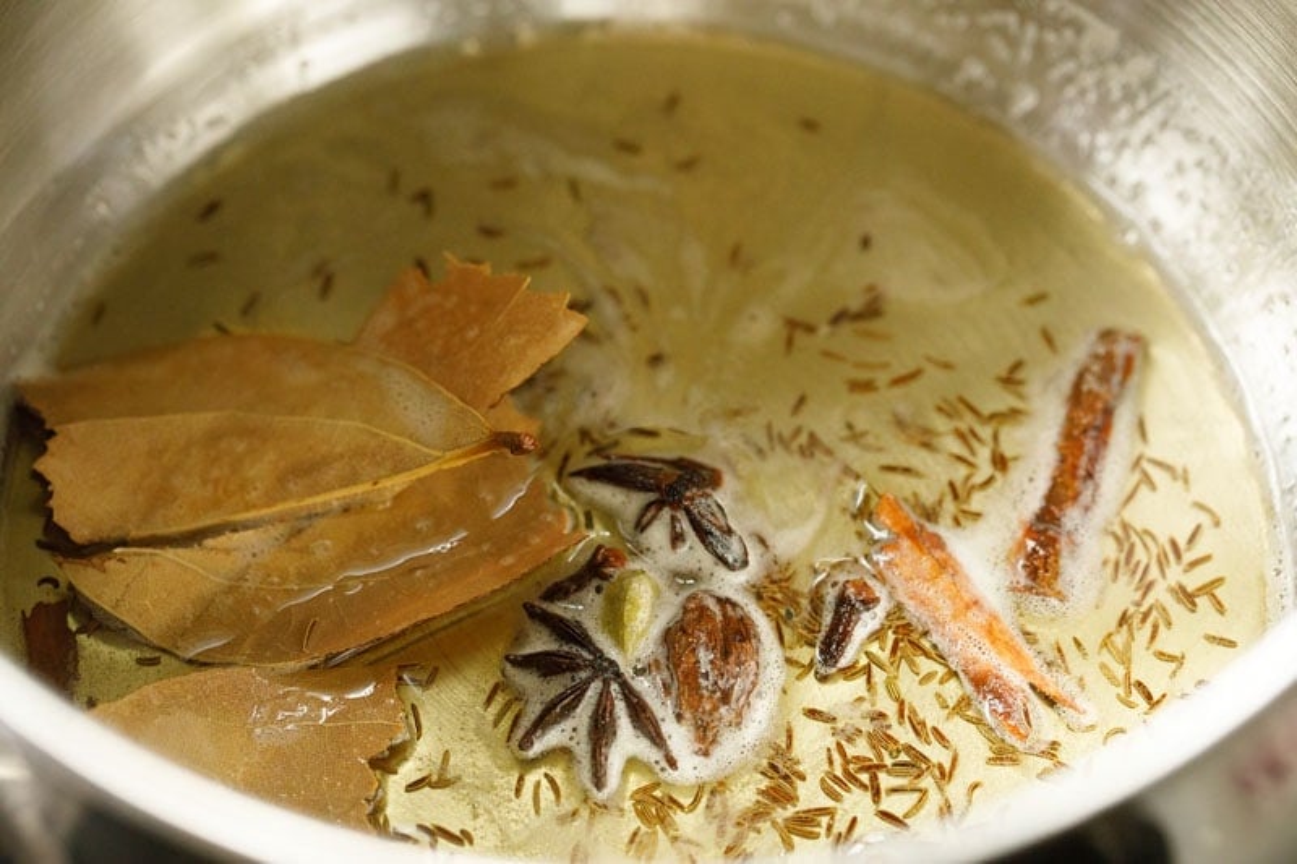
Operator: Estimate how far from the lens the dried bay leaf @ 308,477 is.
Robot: 322 millimeters
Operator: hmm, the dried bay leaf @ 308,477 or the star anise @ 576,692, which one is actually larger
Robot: the dried bay leaf
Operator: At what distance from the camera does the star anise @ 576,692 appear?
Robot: 302 millimeters
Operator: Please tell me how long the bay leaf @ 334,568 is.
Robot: 67 millimeters
